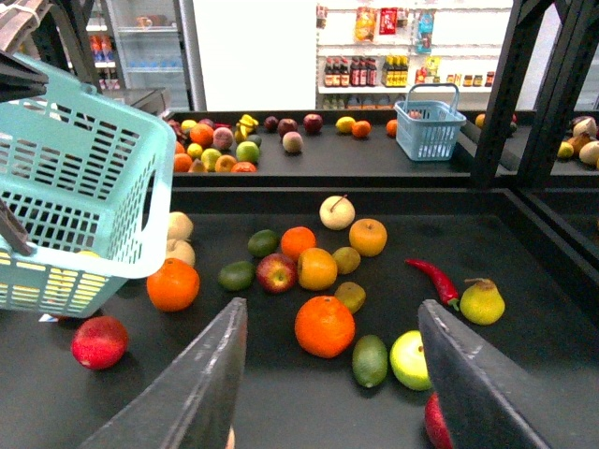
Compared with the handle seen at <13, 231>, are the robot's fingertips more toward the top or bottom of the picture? bottom
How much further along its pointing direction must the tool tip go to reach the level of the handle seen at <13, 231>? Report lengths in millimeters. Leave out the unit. 198
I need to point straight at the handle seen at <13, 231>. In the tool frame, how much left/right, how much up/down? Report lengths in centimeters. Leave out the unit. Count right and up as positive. -25.5, -9.2
